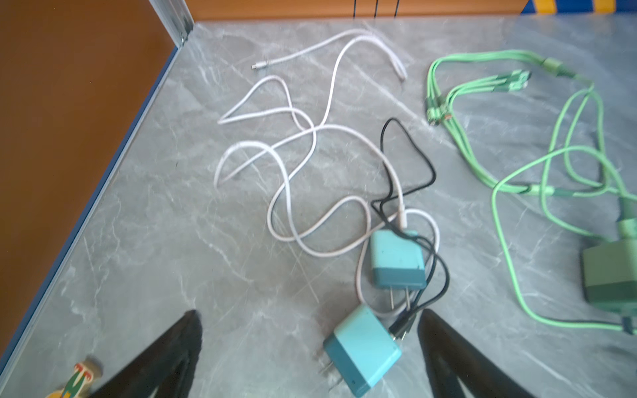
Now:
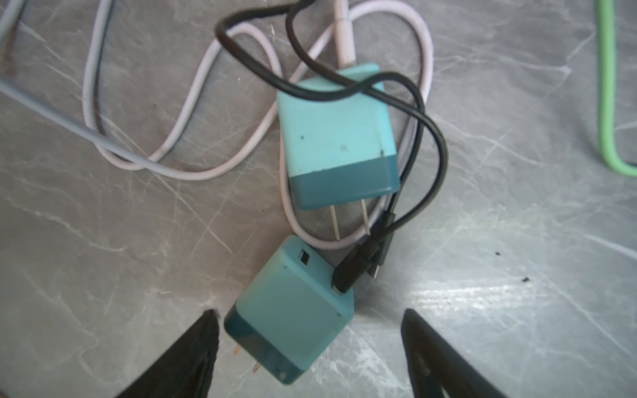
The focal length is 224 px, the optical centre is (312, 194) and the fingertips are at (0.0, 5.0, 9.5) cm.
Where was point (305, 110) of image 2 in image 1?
[385, 240]
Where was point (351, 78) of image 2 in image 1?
[406, 234]
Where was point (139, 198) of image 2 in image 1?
[275, 255]
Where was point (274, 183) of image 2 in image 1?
[353, 269]
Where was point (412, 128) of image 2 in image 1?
[431, 260]
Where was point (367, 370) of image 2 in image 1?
out of view
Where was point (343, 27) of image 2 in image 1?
[403, 214]
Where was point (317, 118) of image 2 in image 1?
[390, 245]
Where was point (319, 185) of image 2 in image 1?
[388, 274]
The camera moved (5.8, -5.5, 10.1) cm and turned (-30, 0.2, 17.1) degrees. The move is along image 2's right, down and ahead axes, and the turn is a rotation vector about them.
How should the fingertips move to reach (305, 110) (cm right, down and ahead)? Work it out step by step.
Same point in image 1: (385, 240)
Lens distortion: small
Corrected for the turn = (385, 240) rotated by (30, -0.2, -17.1) degrees = (381, 96)
Shift in x = 381 - 305 = 76 px
Pixels from centre = 381 - 312 = 69 px
Depth = (focal length * move right - pixels from centre * move ahead) / shift = (224 * 5.8 - 69 * 10.1) / 76 = (1299.2 - 696.9) / 76 = 602.3 / 76 = 7.9 cm
Right of the camera ≈ -0.2 cm
Down from the camera ≈ -2.8 cm
Offset = (right, down, depth) - fingertips = (-0.2, -2.8, 7.9) - (0.0, 5.0, 9.5) = (-0.2, -7.8, -1.6) cm
Between the fingers? no
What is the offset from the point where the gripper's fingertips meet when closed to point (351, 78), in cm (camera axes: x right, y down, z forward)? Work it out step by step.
Same point in image 1: (406, 234)
Lens distortion: small
Corrected for the turn = (406, 234) rotated by (30, -0.2, -17.1) degrees = (402, 82)
Shift in x = 402 - 351 = 51 px
Pixels from centre = 402 - 312 = 90 px
Depth = (focal length * move right - pixels from centre * move ahead) / shift = (224 * 5.8 - 90 * 10.1) / 51 = (1299.2 - 909) / 51 = 390.2 / 51 = 7.7 cm
Right of the camera ≈ 1.3 cm
Down from the camera ≈ -3.7 cm
Offset = (right, down, depth) - fingertips = (1.3, -3.7, 7.7) - (0.0, 5.0, 9.5) = (1.3, -8.7, -1.8) cm
Between the fingers? no
